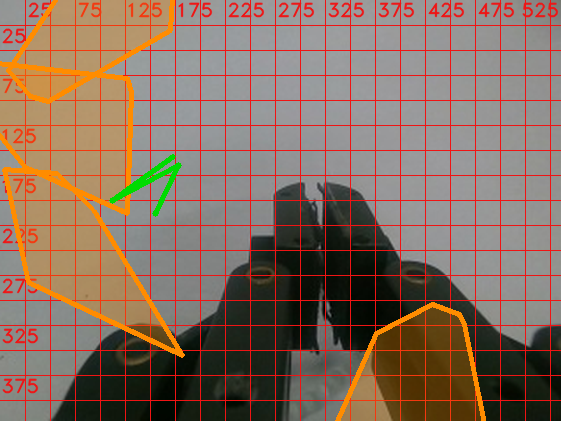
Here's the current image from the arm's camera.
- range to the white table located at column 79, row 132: 17.7 cm
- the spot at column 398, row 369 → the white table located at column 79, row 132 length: 17.1 cm
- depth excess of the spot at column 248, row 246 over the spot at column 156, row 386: 10.2 cm
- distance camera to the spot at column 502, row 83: 22.3 cm
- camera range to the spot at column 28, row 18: 21.6 cm
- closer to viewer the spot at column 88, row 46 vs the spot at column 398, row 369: The spot at column 398, row 369
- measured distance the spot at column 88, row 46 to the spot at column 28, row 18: 4.4 cm
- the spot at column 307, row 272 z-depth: 8.2 cm
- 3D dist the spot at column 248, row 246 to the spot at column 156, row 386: 10.3 cm
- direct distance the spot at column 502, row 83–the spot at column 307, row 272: 20.7 cm
